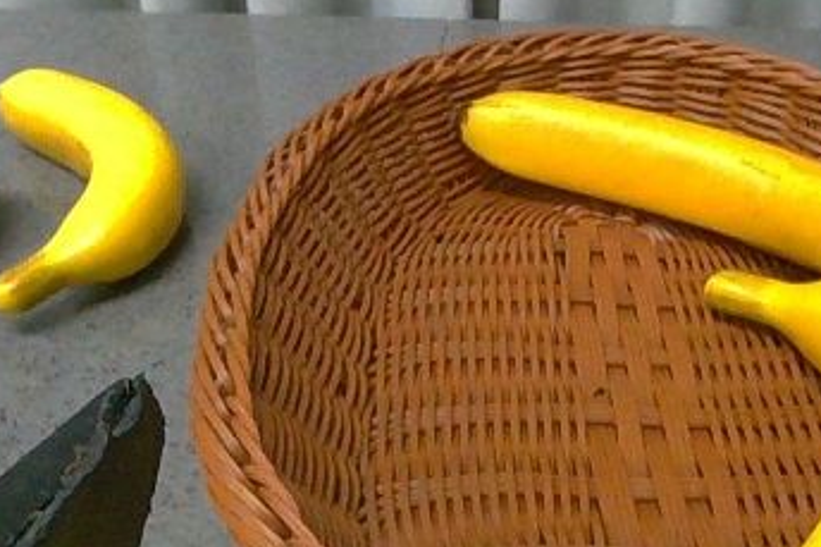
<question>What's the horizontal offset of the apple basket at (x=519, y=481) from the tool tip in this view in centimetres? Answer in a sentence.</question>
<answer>In the left-right direction, the apple basket at (x=519, y=481) is displaced from the claw by 1.6 cm to the right.</answer>
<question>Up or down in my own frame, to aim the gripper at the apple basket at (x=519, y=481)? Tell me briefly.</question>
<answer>Shift down.</answer>
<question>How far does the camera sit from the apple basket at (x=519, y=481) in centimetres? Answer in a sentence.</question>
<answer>The camera's distance to the apple basket at (x=519, y=481) comes out to 28.1 cm.</answer>
